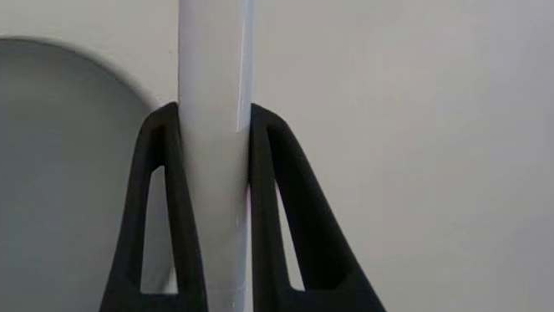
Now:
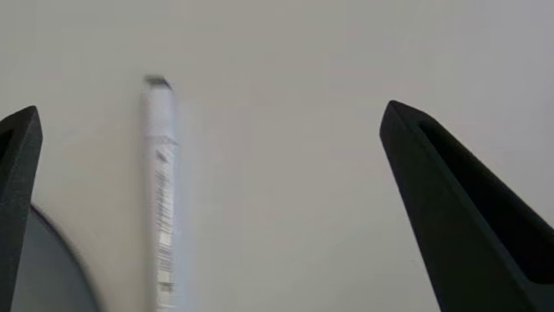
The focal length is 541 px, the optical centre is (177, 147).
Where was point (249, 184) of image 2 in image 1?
[258, 68]
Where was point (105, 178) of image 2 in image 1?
[158, 64]
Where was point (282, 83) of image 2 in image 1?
out of view
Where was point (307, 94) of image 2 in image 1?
[300, 7]
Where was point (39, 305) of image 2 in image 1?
[121, 140]
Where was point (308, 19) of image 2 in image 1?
out of view
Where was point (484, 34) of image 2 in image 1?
out of view
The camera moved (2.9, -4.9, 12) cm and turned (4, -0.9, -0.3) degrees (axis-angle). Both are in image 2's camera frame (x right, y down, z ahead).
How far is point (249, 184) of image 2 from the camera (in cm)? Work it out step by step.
Same point in image 1: (258, 68)
Lens distortion: small
With the camera's turn undone = (258, 68) rotated by (-4, 0.9, 0.3) degrees = (266, 107)
Parallax in y = 107 - 184 = -77 px
Pixels from centre = 107 - 147 = -40 px
Depth = (focal length × move down - pixels from centre × move ahead) / parallax = (541 × (-4.9) - (-40) × 12) / (-77) = (-2650.9 - (-480)) / (-77) = -2170.9 / (-77) = 28.2 cm
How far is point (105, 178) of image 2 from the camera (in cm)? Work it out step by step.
Same point in image 1: (158, 64)
Lens distortion: small
With the camera's turn undone = (158, 64) rotated by (-4, 0.9, 0.3) degrees = (167, 102)
Parallax in y = 102 - 178 = -76 px
Pixels from centre = 102 - 147 = -45 px
Depth = (focal length × move down - pixels from centre × move ahead) / parallax = (541 × (-4.9) - (-45) × 12) / (-76) = (-2650.9 - (-540)) / (-76) = -2110.9 / (-76) = 27.8 cm
